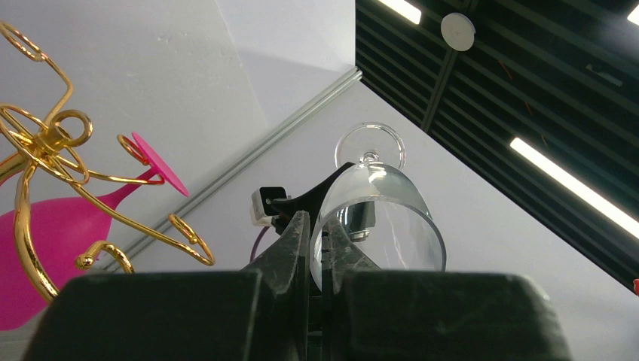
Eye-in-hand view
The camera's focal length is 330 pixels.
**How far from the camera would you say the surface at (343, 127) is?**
0.973 meters.

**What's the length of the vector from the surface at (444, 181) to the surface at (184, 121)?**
0.671 meters.

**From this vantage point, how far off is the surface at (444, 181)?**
0.884 meters.

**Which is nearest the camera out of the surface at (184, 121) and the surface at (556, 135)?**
The surface at (184, 121).

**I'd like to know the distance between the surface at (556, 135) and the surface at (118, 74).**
2.062 meters.

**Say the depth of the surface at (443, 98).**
2.256 meters.

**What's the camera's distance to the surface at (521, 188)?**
2.277 meters.

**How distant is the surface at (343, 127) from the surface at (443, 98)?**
1.565 meters.

